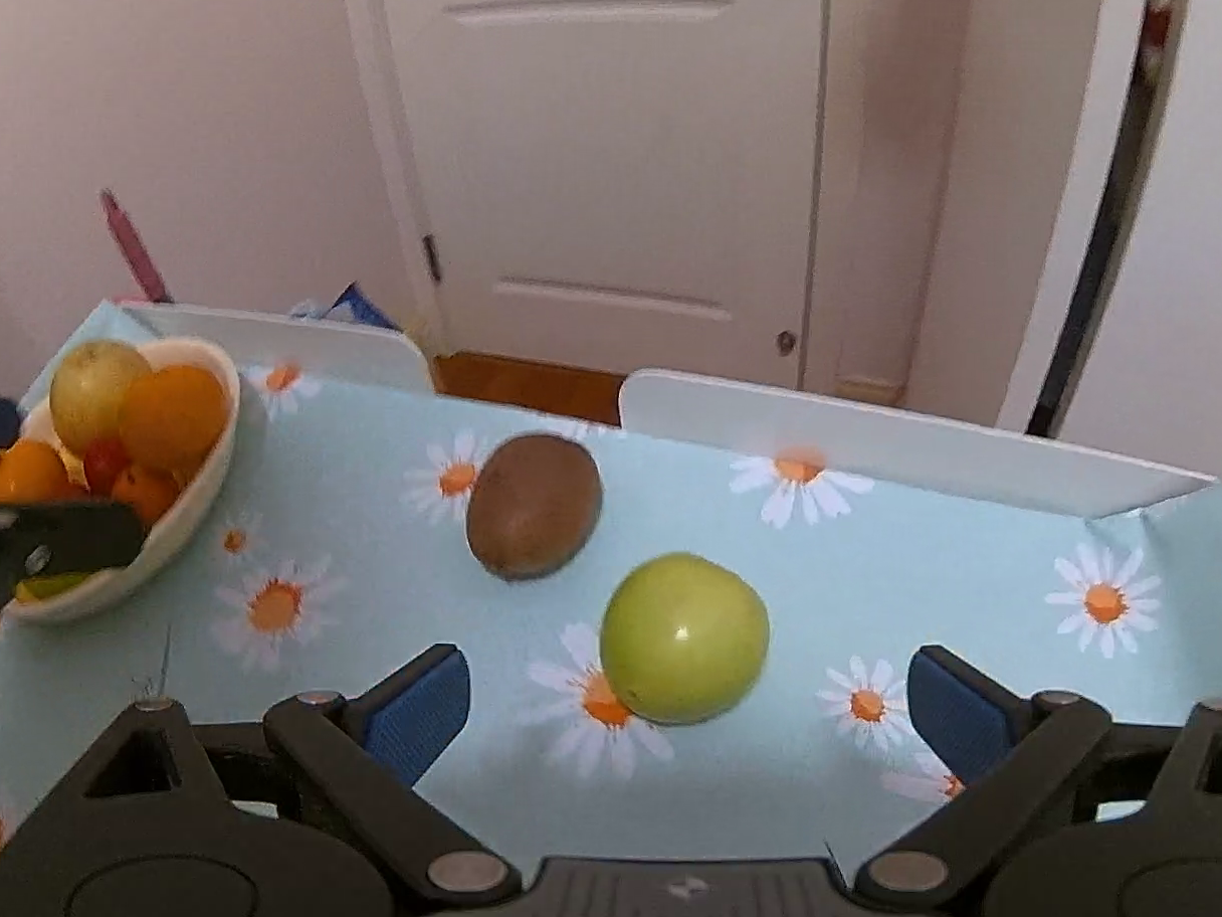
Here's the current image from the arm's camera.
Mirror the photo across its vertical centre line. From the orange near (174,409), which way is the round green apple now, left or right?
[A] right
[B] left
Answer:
B
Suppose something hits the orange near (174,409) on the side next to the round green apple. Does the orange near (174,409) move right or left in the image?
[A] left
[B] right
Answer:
A
